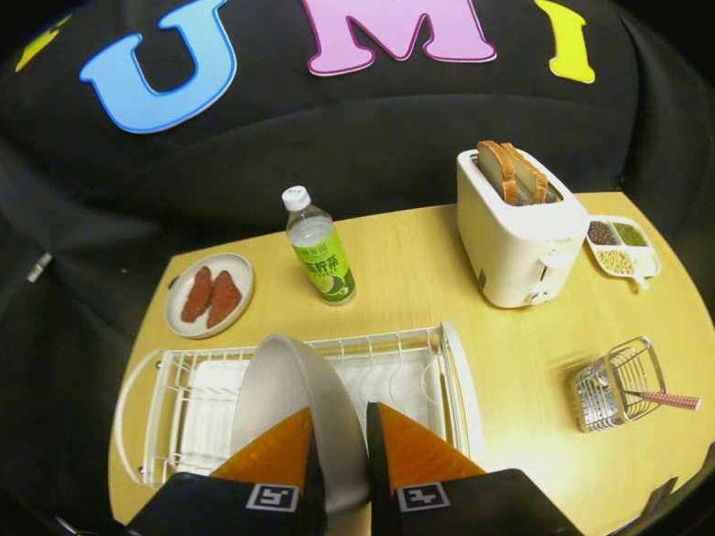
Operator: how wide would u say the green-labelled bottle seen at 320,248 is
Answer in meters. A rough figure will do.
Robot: approximately 0.06 m
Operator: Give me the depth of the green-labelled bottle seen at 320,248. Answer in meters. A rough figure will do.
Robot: approximately 0.36 m
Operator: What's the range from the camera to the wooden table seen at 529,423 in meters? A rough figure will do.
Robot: approximately 0.29 m
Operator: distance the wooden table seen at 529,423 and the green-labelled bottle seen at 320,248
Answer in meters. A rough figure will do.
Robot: approximately 0.37 m
